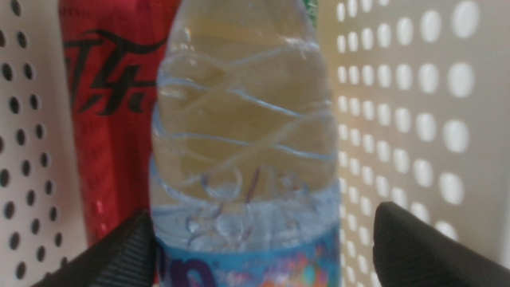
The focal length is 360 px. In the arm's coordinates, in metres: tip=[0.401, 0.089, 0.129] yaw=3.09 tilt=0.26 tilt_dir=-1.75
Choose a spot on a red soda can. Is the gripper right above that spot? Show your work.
Red soda can: pixel (112, 104)
Going straight down, the gripper lands at: (270, 232)
Offset right in the picture ≈ -0.055 m
Offset up in the picture ≈ 0.044 m
Picture right, in the arm's axes = (cos(yaw), sin(yaw)) = (cos(3.09), sin(3.09)) = (-0.999, 0.052)
Picture up, in the arm's axes = (-sin(yaw), cos(yaw)) = (-0.052, -0.999)
Move = offset right · picture right + offset up · picture up = -0.055 · (-0.999, 0.052) + 0.044 · (-0.052, -0.999) = (0.053, -0.047) m
New position = tip + move = (0.401, 0.089) + (0.053, -0.047) = (0.454, 0.042) m
Distance to move = √(0.053² + (-0.047)²) = 0.071 m
Lined up (within 0.02 m)? 0.071 ≥ 0.02, so no
